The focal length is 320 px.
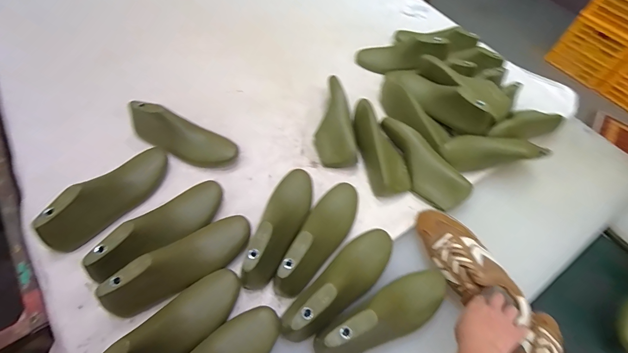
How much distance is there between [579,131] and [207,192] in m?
0.97

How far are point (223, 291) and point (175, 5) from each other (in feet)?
2.83

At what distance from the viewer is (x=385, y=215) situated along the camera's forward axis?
0.66 meters

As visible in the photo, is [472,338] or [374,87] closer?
[472,338]

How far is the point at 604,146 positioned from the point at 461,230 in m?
0.59

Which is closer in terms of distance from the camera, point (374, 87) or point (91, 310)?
point (91, 310)

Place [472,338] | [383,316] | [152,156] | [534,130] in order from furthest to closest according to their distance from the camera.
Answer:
1. [534,130]
2. [152,156]
3. [383,316]
4. [472,338]

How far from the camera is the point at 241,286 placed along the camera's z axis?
1.793 feet

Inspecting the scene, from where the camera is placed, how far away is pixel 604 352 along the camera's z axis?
62.3cm

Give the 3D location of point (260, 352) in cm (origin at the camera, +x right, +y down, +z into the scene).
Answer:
(-8.1, 27.0, 48.5)

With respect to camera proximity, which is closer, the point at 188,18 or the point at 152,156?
the point at 152,156

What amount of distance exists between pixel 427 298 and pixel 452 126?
1.372 feet

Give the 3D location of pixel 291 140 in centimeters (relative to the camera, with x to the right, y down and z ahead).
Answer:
(-5.4, -8.8, 76.6)

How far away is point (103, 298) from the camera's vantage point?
0.46 m

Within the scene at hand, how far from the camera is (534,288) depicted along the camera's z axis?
0.63 meters

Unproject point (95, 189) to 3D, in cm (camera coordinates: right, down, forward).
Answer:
(-39.1, 2.4, 56.5)

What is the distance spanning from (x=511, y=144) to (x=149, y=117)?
0.78 meters

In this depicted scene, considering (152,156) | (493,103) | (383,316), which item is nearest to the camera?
(383,316)

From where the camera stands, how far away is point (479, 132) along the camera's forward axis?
2.430 feet

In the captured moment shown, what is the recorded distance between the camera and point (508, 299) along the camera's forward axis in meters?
0.52

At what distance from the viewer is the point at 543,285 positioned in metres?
0.63

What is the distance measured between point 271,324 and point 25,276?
444 millimetres

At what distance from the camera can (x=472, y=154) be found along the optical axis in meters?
0.70
